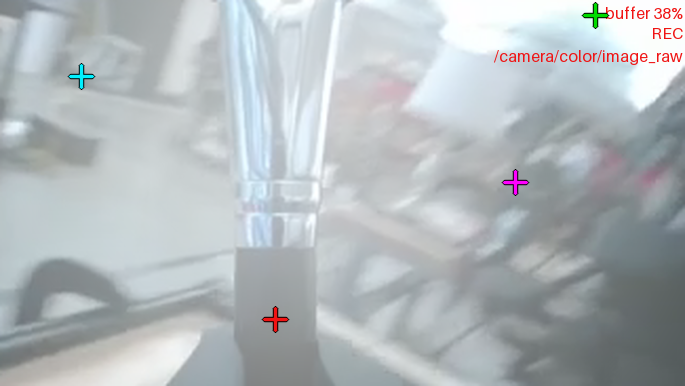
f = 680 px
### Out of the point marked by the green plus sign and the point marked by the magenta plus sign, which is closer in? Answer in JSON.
{"result": "point marked by the magenta plus sign"}

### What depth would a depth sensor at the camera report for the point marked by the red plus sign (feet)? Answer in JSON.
{"result_ft": 0.3}

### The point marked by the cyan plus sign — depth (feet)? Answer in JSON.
{"result_ft": 15.0}

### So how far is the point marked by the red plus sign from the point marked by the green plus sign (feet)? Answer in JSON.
{"result_ft": 15.7}

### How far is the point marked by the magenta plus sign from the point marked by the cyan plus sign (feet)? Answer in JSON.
{"result_ft": 12.0}

